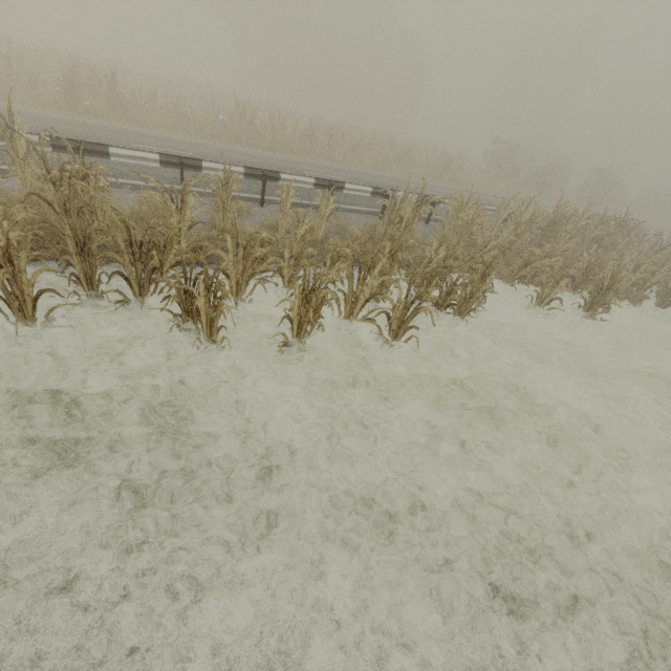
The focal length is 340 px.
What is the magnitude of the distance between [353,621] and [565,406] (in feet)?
18.2

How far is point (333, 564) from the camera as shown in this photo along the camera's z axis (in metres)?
3.33

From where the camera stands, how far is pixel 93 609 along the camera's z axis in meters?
2.68

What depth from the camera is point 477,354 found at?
7.19 m

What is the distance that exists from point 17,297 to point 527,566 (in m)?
6.78

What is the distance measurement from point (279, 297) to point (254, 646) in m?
5.07

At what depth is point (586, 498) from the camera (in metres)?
4.72

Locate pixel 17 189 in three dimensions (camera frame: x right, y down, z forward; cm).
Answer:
(-640, -294, 675)

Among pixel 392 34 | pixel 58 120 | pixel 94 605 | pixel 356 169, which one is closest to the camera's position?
pixel 94 605

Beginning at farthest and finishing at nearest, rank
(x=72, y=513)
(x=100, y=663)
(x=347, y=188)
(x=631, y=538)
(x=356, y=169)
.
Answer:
(x=356, y=169)
(x=347, y=188)
(x=631, y=538)
(x=72, y=513)
(x=100, y=663)

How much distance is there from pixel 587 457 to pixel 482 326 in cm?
369

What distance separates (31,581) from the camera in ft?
8.96

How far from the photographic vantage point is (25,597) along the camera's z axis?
265 cm

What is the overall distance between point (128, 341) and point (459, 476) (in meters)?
5.23

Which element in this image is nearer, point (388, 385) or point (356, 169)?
point (388, 385)

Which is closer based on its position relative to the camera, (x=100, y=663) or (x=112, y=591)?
(x=100, y=663)

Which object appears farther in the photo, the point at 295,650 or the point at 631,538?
the point at 631,538

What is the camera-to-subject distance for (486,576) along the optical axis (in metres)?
3.57

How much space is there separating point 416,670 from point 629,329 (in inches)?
449

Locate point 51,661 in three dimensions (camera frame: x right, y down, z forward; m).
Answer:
(-2.04, 2.34, 2.42)

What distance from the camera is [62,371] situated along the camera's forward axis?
4.43m

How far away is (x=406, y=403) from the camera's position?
546 centimetres
